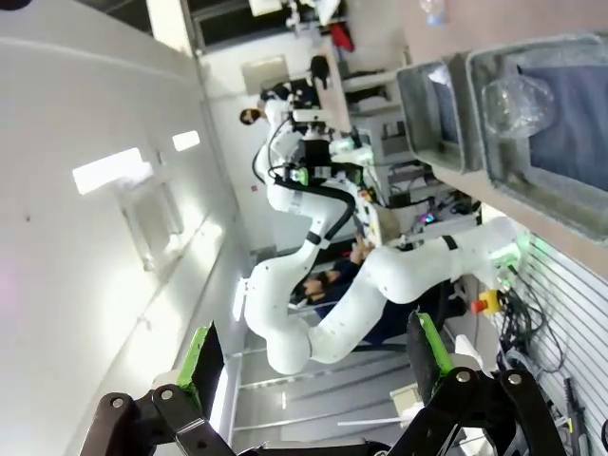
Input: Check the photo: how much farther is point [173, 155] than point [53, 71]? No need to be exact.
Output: 2.0 m
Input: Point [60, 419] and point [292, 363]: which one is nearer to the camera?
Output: Point [292, 363]
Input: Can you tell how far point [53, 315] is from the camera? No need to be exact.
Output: 1.5 m
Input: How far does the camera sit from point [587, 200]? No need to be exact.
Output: 0.3 m
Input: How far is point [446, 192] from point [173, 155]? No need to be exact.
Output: 2.9 m
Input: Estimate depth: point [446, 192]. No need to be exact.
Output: 2.4 m
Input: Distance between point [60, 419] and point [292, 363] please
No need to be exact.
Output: 1.4 m
